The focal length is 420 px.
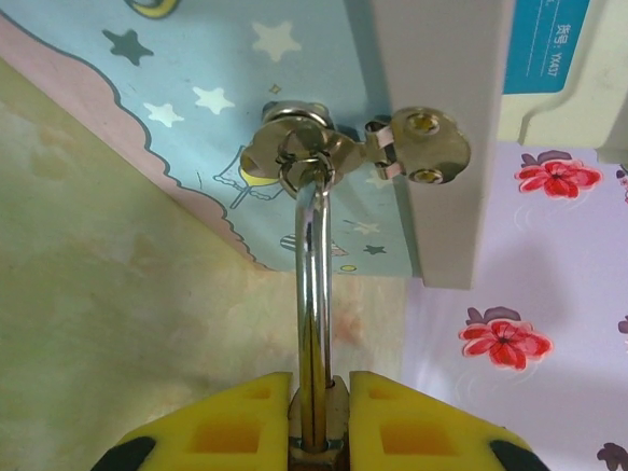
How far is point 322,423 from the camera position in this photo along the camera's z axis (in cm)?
7.0

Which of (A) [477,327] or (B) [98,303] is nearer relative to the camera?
(B) [98,303]

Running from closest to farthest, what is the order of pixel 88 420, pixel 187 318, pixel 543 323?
pixel 88 420
pixel 187 318
pixel 543 323

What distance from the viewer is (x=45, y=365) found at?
7.5 cm

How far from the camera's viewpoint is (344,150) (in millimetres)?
69

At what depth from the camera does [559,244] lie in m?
0.633

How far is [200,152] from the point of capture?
0.266ft

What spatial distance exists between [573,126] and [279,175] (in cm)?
21.4

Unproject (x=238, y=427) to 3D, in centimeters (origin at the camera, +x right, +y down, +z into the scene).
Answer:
(-1.3, 3.3, 7.2)

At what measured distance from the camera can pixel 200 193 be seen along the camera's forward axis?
0.099 meters

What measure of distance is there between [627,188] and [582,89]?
1.816 ft

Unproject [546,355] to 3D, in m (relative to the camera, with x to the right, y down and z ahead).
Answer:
(0.322, 0.166, 0.581)

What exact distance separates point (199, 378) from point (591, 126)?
0.228m

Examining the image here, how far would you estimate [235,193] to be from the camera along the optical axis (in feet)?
0.314

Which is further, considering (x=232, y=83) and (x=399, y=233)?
(x=399, y=233)

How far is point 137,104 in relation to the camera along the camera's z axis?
0.070 m

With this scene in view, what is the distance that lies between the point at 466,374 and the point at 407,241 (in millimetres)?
563
